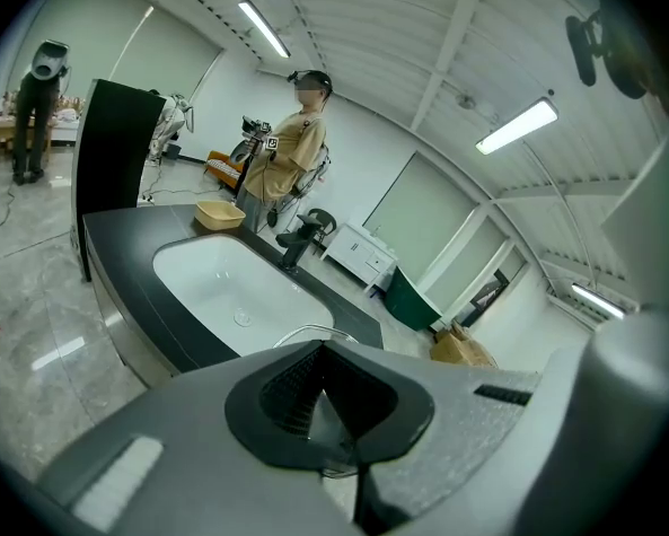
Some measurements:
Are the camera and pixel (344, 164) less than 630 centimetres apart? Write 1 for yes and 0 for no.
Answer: 1
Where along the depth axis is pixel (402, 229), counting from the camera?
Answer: It's about 3.071 metres away.
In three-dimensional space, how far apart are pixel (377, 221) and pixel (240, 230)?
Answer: It comes to 2.907 metres.
